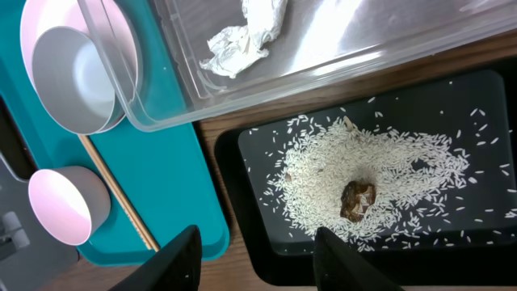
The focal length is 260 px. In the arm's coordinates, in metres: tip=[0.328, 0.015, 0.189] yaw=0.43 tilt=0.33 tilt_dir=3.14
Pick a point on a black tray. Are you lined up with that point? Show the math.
Black tray: pixel (469, 265)
Spot straight below the gripper: (312, 126)
Offset right in the image ~ 0.157 m
Offset up in the image ~ -0.120 m
Image right, in the arm's axes = (cos(yaw), sin(yaw)) = (cos(0.43), sin(0.43)) = (0.909, 0.417)
Image up, in the arm's axes = (-sin(yaw), cos(yaw)) = (-0.417, 0.909)
Move = offset right * image right + offset up * image up = 0.157 * (0.909, 0.417) + (-0.120) * (-0.417, 0.909) = (0.193, -0.044) m
New position = tip + move = (0.328, 0.015) + (0.193, -0.044) = (0.521, -0.029) m
Length of the move = sqrt(0.193**2 + (-0.044)**2) = 0.198 m
Lined up (within 0.02 m)? 0.198 >= 0.02, so no
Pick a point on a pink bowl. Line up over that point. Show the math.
Pink bowl: pixel (69, 196)
Spot straight below the gripper: (312, 126)
Offset right in the image ~ -0.358 m
Offset up in the image ~ -0.133 m
Image right, in the arm's axes = (cos(yaw), sin(yaw)) = (cos(0.43), sin(0.43)) = (0.909, 0.417)
Image up, in the arm's axes = (-sin(yaw), cos(yaw)) = (-0.417, 0.909)
Move = offset right * image right + offset up * image up = -0.358 * (0.909, 0.417) + (-0.133) * (-0.417, 0.909) = (-0.270, -0.270) m
New position = tip + move = (0.328, 0.015) + (-0.270, -0.270) = (0.058, -0.255) m
Length of the move = sqrt((-0.270)**2 + (-0.270)**2) = 0.382 m
Lined up before the move (within 0.02 m)? 0.382 >= 0.02, so no
